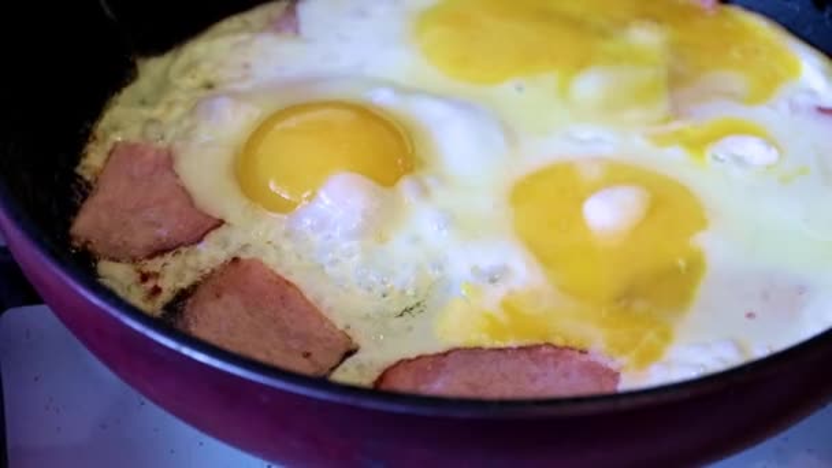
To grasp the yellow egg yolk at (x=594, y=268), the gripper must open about 0.052 m.
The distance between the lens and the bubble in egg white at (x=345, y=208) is 0.382 m.
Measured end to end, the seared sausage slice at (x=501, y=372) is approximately 0.052 m.
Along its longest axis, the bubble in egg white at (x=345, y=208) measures 0.025 m.
